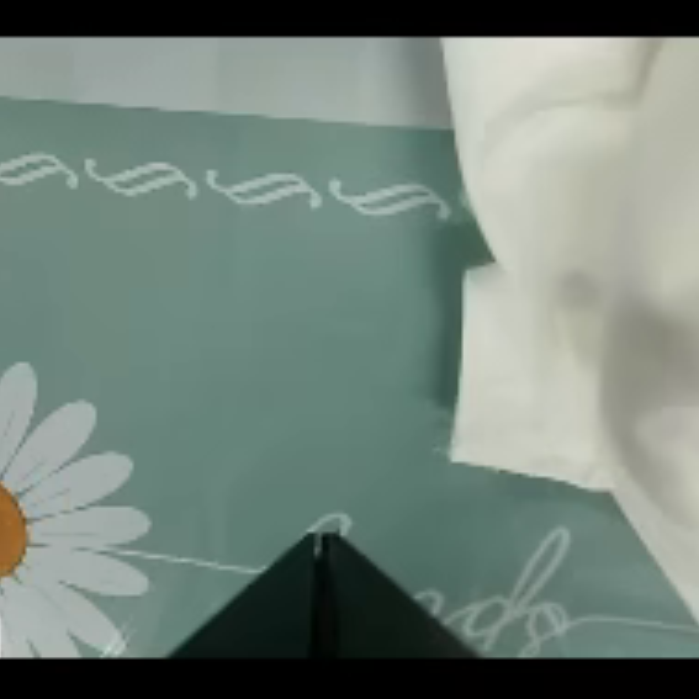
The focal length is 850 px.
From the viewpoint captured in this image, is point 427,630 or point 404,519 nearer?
point 427,630

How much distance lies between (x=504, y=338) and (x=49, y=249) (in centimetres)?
13.3

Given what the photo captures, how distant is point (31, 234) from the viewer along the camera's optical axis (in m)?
0.24

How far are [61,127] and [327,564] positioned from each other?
144 millimetres

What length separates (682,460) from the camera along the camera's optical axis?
23.4cm

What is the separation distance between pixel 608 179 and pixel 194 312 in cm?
11.9

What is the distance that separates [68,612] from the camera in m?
0.27

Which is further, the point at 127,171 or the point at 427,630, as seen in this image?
the point at 127,171

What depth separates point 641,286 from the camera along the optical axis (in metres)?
0.23

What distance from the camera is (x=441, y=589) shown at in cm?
25.5

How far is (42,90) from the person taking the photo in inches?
9.17

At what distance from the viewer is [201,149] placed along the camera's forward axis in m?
0.23

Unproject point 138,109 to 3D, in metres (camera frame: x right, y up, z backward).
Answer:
(-0.058, 0.066, -0.233)

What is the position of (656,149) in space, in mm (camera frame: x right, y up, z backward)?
(79, 51, -225)

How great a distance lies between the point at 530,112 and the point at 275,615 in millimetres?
148

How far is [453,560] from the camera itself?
0.25 metres

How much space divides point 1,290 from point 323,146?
104 millimetres

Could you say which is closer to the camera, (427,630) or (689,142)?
(427,630)

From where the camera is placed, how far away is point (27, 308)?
249 millimetres

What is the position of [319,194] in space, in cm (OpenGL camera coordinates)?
(-0.8, 4.2, -23.3)
